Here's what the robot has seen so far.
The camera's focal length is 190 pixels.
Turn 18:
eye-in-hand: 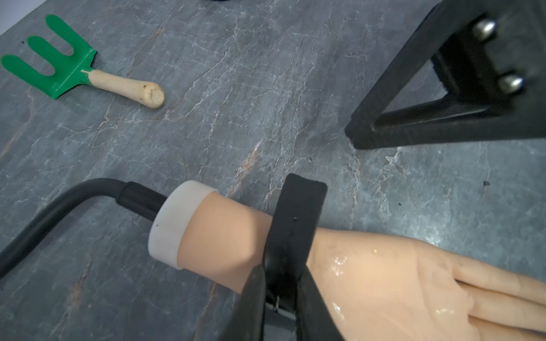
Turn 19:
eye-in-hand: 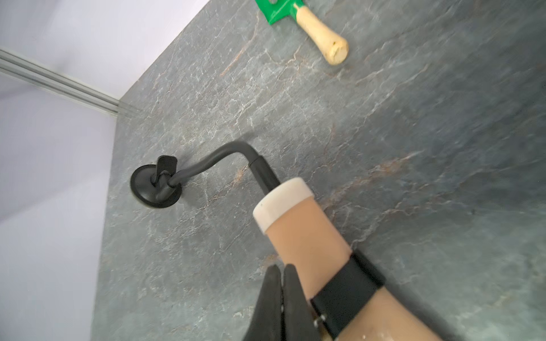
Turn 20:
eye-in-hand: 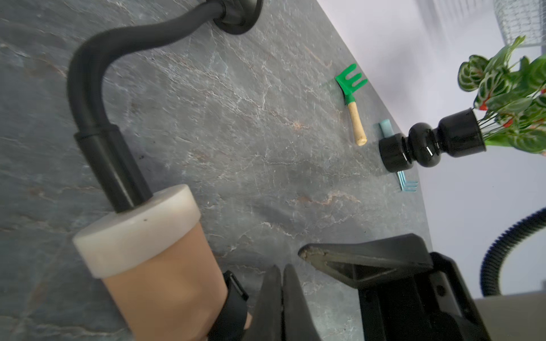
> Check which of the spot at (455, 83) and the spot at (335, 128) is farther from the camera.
spot at (455, 83)
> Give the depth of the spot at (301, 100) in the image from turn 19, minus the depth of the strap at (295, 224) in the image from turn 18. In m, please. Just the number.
0.130
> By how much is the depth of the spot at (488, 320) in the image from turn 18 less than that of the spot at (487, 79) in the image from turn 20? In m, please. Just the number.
0.227
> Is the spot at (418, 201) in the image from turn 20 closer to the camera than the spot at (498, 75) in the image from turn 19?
No.
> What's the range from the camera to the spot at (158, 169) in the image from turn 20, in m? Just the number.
0.141
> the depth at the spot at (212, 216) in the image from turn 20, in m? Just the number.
0.160
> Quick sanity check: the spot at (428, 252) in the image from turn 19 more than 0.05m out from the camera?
Yes.
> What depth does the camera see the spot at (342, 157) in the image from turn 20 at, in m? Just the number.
0.347
